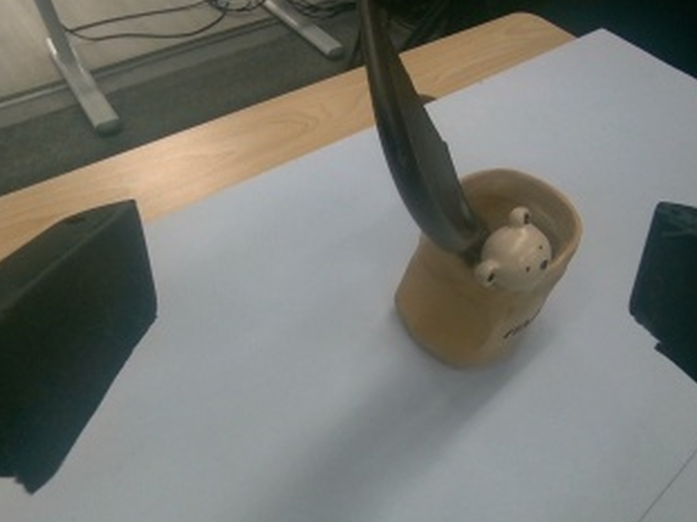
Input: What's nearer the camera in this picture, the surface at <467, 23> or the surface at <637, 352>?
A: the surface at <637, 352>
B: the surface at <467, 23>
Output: A
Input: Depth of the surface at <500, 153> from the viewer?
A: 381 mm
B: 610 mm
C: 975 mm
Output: A
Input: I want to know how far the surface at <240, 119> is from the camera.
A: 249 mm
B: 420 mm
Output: B
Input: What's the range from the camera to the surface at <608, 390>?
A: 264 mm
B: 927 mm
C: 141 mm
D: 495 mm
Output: A
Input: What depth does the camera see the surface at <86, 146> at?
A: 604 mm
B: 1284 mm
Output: B
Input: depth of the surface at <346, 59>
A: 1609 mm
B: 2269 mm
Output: A
